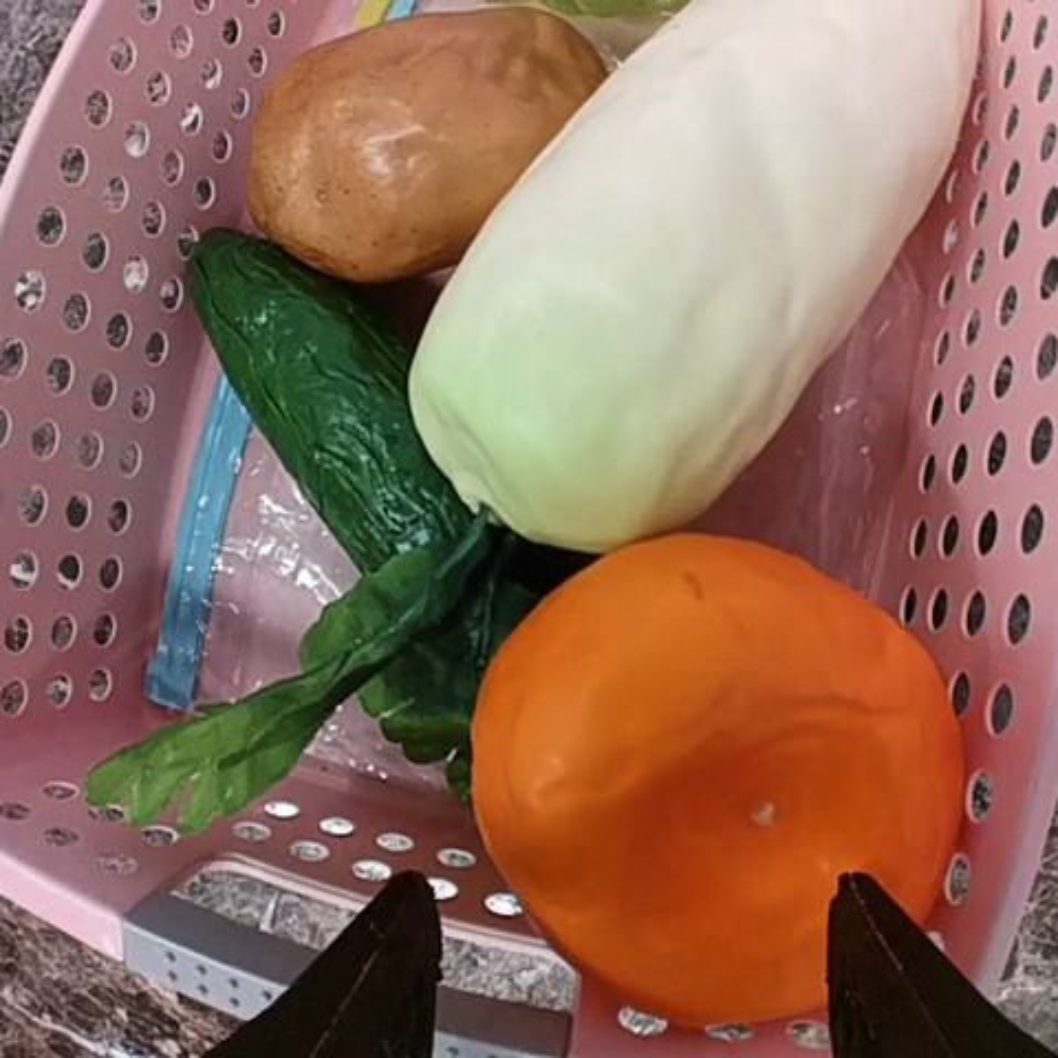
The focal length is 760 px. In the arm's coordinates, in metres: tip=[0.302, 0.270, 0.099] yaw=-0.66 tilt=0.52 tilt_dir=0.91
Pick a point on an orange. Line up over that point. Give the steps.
Orange: pixel (708, 737)
Spot straight below the gripper: (635, 902)
Gap right in the image ≈ 0.010 m
Gap up in the image ≈ 0.025 m
Image right, in the arm's axes = (cos(yaw), sin(yaw)) = (cos(-0.66), sin(-0.66)) = (0.790, -0.613)
Image up, in the arm's axes = (-sin(yaw), cos(yaw)) = (0.613, 0.790)
Move = gap right × image right + gap up × image up = 0.010 × (0.790, -0.613) + 0.025 × (0.613, 0.790) = (0.023, 0.014) m
Target = tip + move = (0.302, 0.270) + (0.023, 0.014) = (0.325, 0.284) m
Length of the move = √(0.023² + 0.014²) = 0.027 m
Already lined up (within 0.02 m)? 0.027 ≥ 0.02, so no
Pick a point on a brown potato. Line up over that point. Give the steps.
Brown potato: pixel (395, 133)
Spot straight below the gripper: (635, 902)
Gap right in the image ≈ -0.048 m
Gap up in the image ≈ 0.136 m
Image right, in the arm's axes = (cos(yaw), sin(yaw)) = (cos(-0.66), sin(-0.66)) = (0.790, -0.613)
Image up, in the arm's axes = (-sin(yaw), cos(yaw)) = (0.613, 0.790)
Move = gap right × image right + gap up × image up = -0.048 × (0.790, -0.613) + 0.136 × (0.613, 0.790) = (0.045, 0.137) m
Target = tip + move = (0.302, 0.270) + (0.045, 0.137) = (0.347, 0.407) m
Length of the move = √(0.045² + 0.137²) = 0.144 m
Already lined up (within 0.02 m)? 0.144 ≥ 0.02, so no
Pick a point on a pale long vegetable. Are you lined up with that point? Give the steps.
Pale long vegetable: pixel (631, 329)
Spot straight below the gripper: (635, 902)
Gap right in the image ≈ 0.000 m
Gap up in the image ≈ 0.081 m
Image right, in the arm's axes = (cos(yaw), sin(yaw)) = (cos(-0.66), sin(-0.66)) = (0.790, -0.613)
Image up, in the arm's axes = (-sin(yaw), cos(yaw)) = (0.613, 0.790)
Move = gap right × image right + gap up × image up = 0.000 × (0.790, -0.613) + 0.081 × (0.613, 0.790) = (0.050, 0.064) m
Target = tip + move = (0.302, 0.270) + (0.050, 0.064) = (0.352, 0.334) m
Length of the move = √(0.050² + 0.064²) = 0.081 m
Lined up (within 0.02 m)? 0.081 ≥ 0.02, so no
